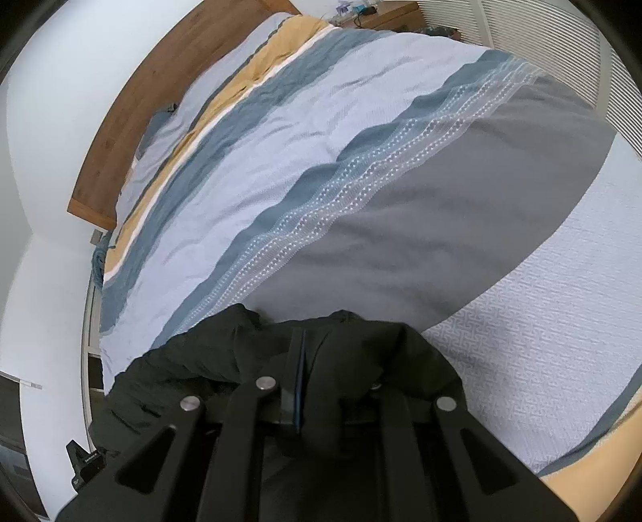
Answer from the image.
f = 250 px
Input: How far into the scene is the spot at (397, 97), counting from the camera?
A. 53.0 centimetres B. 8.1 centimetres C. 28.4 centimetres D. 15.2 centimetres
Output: C.
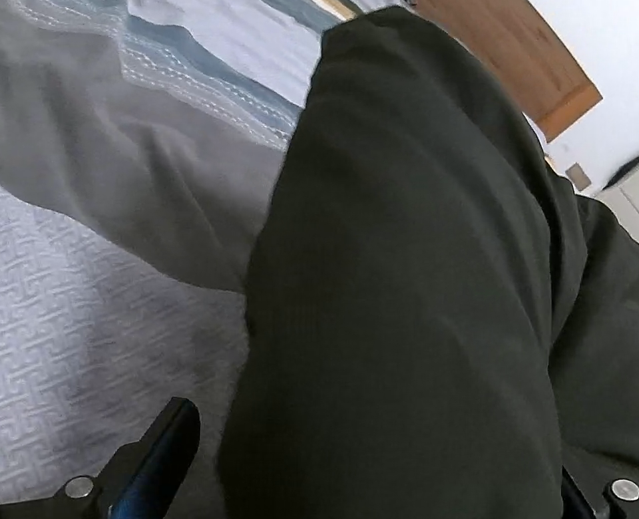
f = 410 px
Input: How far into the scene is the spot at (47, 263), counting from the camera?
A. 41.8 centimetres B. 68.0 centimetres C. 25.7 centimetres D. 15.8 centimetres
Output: D.
